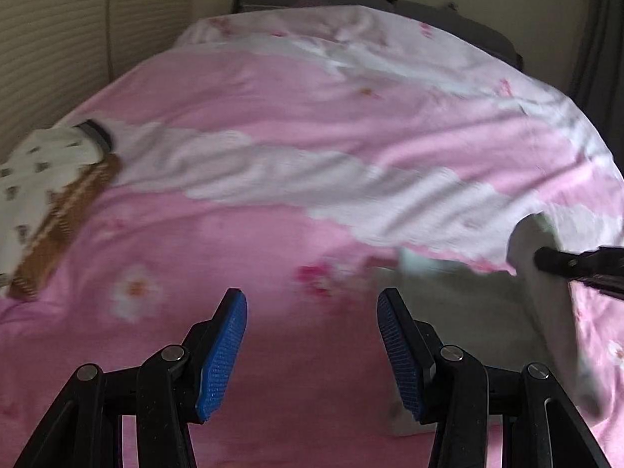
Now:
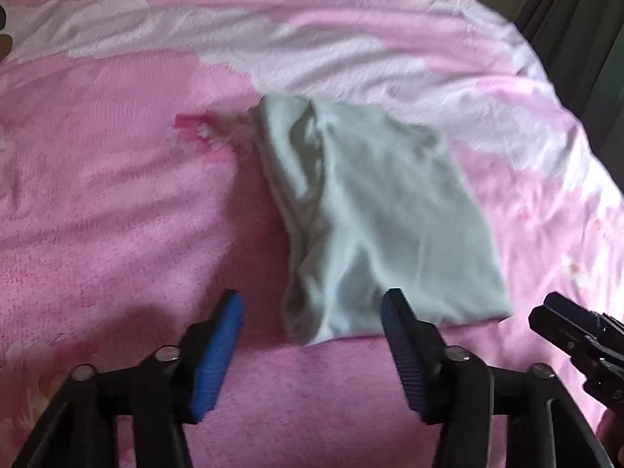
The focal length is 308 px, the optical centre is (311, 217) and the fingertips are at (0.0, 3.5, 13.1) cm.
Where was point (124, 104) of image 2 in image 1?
[253, 256]
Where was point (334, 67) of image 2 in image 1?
[418, 208]
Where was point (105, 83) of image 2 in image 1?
[233, 236]
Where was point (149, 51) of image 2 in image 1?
[267, 205]
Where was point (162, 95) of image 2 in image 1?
[284, 249]
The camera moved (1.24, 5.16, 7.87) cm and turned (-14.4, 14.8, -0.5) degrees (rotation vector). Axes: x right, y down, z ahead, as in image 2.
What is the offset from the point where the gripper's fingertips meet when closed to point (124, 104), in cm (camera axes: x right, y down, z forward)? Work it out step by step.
Same point in image 1: (253, 256)
Lens distortion: too large to triangulate
Depth ≈ 18.5 cm
Right of the camera ≈ -13.7 cm
Down from the camera ≈ -8.3 cm
From the fingertips = (right, down, depth) − fingertips = (-13.7, -8.3, 18.5) − (0.0, 3.5, 13.1) = (-13.7, -11.8, 5.4) cm
Between the fingers? no
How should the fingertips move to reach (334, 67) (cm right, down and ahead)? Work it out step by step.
Same point in image 1: (418, 208)
Lens distortion: too large to triangulate
Depth ≈ 29.5 cm
Right of the camera ≈ 2.4 cm
Down from the camera ≈ -15.6 cm
From the fingertips = (right, down, depth) − fingertips = (2.4, -15.6, 29.5) − (0.0, 3.5, 13.1) = (2.4, -19.1, 16.4) cm
Between the fingers? no
